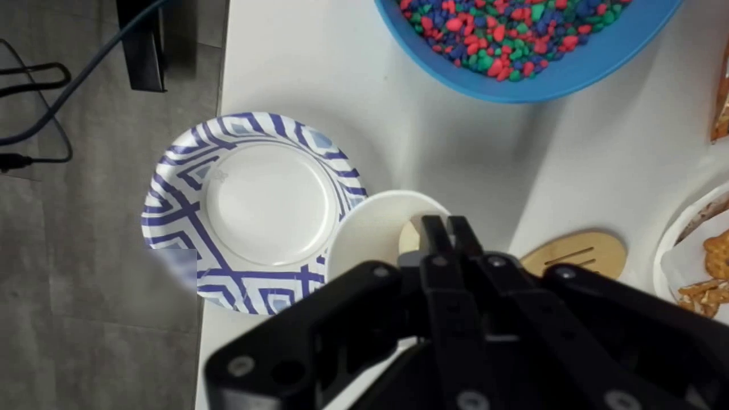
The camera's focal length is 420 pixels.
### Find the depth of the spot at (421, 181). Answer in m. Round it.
0.33

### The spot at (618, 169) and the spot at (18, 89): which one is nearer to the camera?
spot at (618, 169)

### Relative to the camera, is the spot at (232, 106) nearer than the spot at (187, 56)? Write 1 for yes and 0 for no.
1

